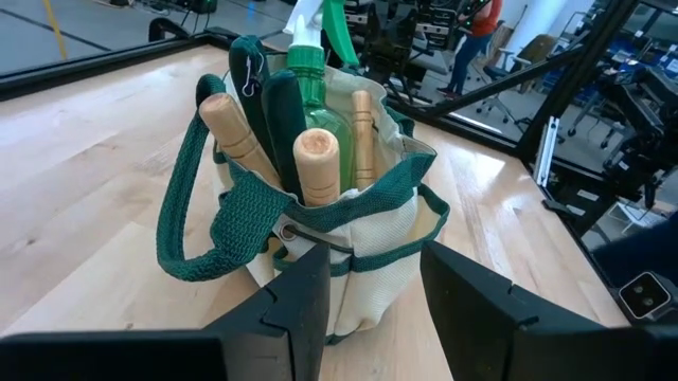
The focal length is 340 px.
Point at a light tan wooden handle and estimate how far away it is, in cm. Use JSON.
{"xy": [316, 144], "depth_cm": 12.2}
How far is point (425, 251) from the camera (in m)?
0.104
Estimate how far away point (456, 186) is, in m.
0.528
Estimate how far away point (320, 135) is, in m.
0.124
